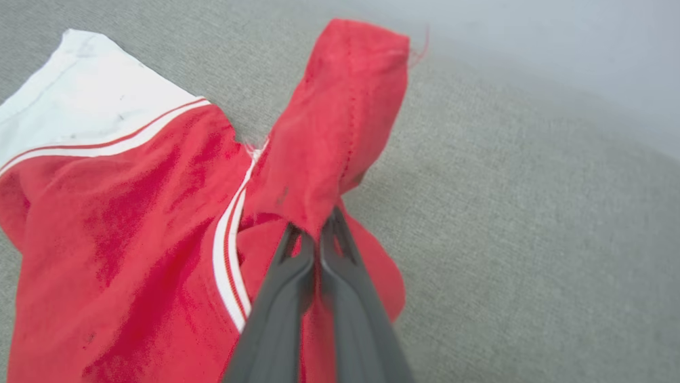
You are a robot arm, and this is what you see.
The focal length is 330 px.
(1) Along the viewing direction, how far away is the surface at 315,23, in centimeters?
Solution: I'd say 29.0 cm.
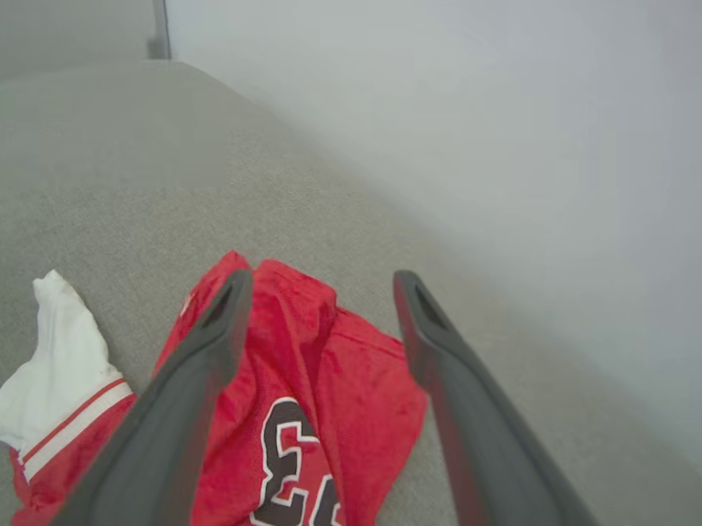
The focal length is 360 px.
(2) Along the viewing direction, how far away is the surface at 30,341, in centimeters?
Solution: I'd say 25.4 cm.
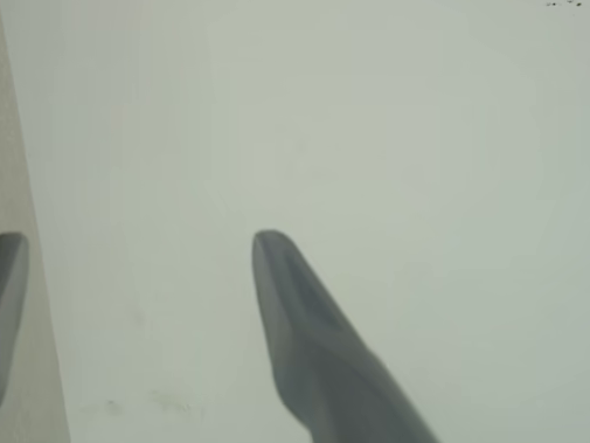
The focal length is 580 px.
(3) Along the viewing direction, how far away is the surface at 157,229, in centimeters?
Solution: I'd say 65.3 cm.
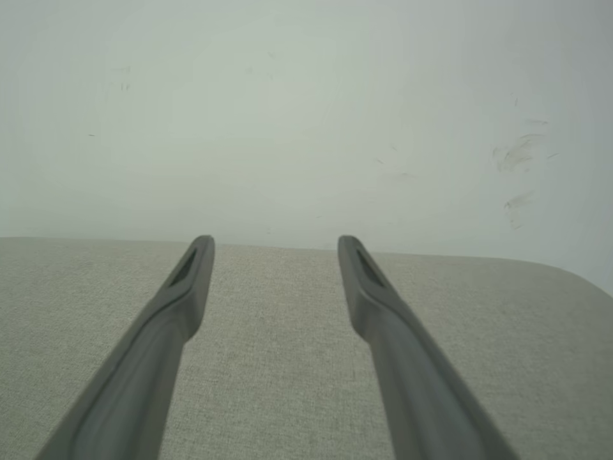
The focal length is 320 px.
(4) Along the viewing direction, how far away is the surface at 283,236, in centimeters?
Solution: I'd say 68.3 cm.
